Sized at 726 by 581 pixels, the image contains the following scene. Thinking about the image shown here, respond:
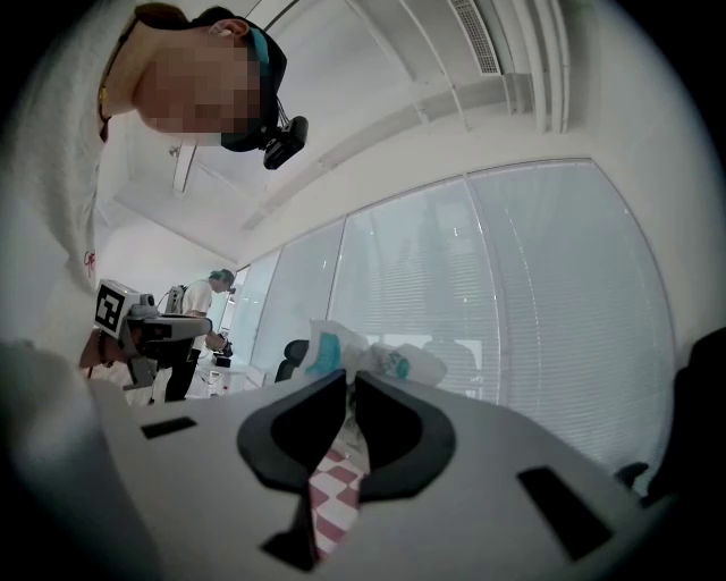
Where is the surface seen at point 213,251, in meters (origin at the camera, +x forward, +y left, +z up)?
(3.012, 3.067, 0.818)

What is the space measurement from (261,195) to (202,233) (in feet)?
5.393

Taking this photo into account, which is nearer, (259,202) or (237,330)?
(237,330)

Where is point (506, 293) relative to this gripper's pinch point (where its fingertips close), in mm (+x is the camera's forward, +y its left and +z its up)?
(578, -746, 33)

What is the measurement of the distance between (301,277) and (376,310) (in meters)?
0.949

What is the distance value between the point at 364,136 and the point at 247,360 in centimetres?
310.5

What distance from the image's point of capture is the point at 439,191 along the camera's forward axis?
110.0 centimetres

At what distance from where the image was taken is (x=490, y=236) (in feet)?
2.641

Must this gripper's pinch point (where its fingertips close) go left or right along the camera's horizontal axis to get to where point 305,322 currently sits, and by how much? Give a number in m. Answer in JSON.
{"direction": "left", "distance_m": 0.427}

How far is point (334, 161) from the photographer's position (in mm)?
2066

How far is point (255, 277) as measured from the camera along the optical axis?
245.3 centimetres

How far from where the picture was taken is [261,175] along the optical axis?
219.9cm

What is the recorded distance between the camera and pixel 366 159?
1.805 m

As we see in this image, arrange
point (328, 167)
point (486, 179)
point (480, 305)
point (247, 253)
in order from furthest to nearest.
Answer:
1. point (247, 253)
2. point (328, 167)
3. point (486, 179)
4. point (480, 305)

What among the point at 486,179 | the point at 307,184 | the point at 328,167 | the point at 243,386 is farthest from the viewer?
the point at 307,184

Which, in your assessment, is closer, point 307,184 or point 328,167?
point 328,167

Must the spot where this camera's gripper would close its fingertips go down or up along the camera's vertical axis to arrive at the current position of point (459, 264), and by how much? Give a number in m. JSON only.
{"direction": "up", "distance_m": 0.190}

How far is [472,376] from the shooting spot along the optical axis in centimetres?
65.9

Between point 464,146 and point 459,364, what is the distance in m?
1.684

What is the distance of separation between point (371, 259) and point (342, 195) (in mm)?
1038

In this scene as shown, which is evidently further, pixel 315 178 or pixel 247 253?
pixel 247 253

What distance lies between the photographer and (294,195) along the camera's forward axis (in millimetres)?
2692

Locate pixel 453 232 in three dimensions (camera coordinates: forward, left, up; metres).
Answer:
(0.951, -0.601, 0.356)

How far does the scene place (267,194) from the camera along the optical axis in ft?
8.386

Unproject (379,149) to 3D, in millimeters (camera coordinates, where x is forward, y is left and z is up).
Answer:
(1737, -281, 1711)

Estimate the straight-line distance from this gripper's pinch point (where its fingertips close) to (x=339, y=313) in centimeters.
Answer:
115.4

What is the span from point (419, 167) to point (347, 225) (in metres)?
0.845
